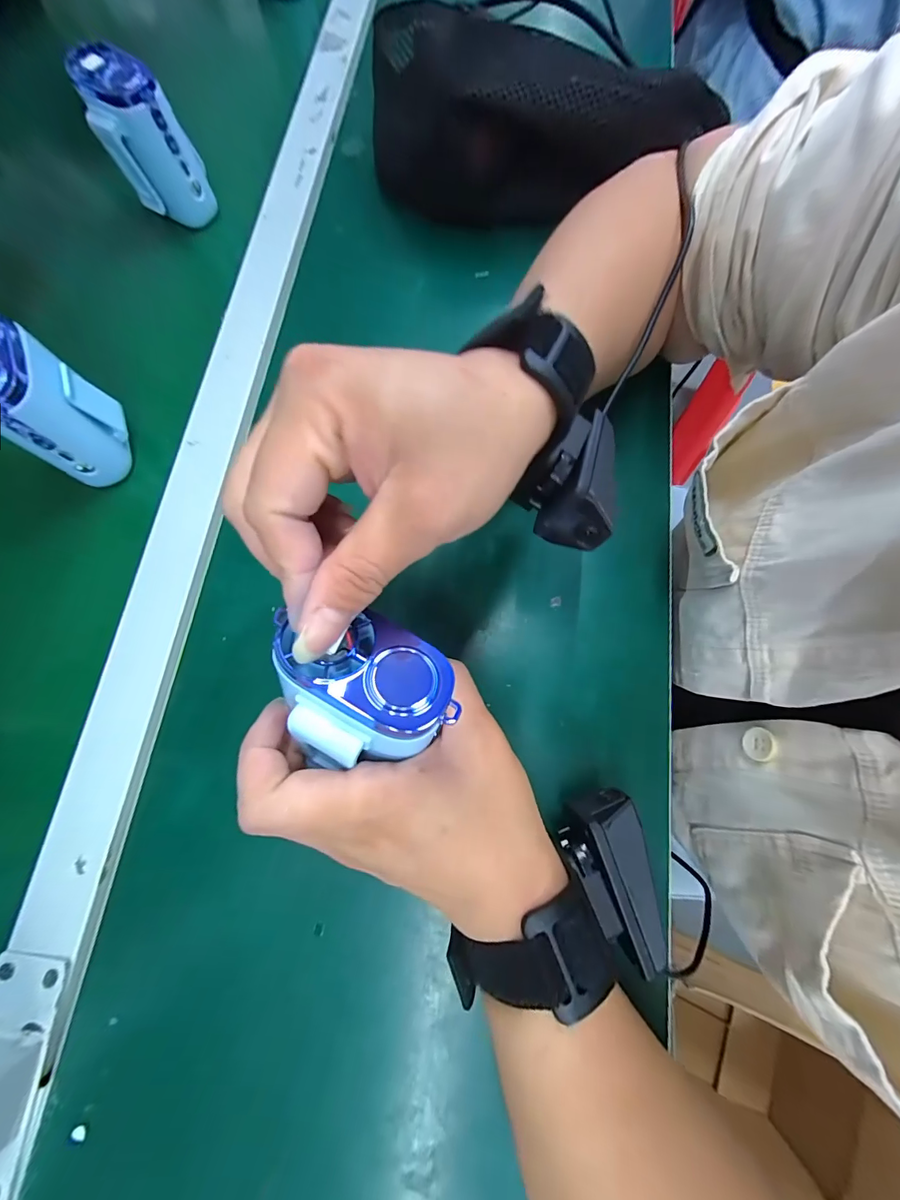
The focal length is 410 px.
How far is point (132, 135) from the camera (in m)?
0.293
